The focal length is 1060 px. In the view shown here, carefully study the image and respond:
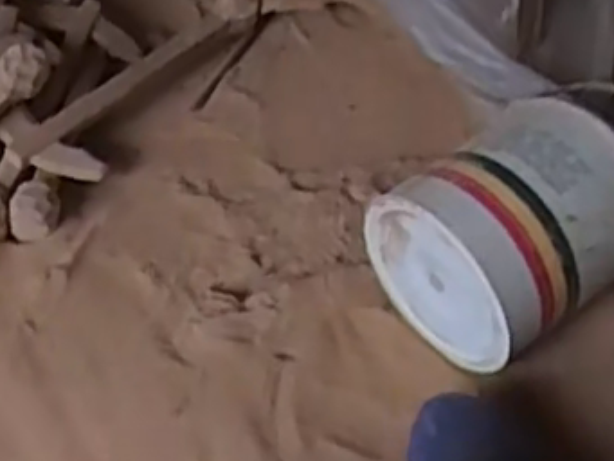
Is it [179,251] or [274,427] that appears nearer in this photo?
[274,427]

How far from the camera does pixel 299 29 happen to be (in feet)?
4.15

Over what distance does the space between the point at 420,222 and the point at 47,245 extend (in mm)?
407

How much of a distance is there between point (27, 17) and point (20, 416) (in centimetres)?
52.6

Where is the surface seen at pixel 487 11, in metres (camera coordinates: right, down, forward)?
(0.186, -0.227, 1.117)

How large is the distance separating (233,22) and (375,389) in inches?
19.19

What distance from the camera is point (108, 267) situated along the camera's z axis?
1.06 metres

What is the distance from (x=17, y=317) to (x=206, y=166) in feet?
0.88

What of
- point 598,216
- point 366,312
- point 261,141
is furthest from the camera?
point 261,141

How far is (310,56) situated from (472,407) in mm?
519

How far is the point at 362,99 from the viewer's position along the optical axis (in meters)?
1.20

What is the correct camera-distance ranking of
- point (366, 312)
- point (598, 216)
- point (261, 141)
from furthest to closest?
point (261, 141)
point (366, 312)
point (598, 216)

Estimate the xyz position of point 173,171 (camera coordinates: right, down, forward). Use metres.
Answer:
(-0.144, -0.063, 1.145)

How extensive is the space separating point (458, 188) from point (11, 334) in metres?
0.45

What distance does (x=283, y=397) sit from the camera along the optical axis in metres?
0.94

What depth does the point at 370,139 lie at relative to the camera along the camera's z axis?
1162 mm

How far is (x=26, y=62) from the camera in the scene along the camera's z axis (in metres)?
1.09

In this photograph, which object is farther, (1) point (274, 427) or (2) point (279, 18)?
(2) point (279, 18)

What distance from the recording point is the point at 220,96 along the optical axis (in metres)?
1.22

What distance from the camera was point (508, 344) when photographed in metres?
0.88

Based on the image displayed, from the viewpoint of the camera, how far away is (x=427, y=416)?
33.40 inches

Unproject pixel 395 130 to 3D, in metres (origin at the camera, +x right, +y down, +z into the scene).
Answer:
(0.095, -0.109, 1.166)

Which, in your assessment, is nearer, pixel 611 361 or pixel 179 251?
pixel 611 361
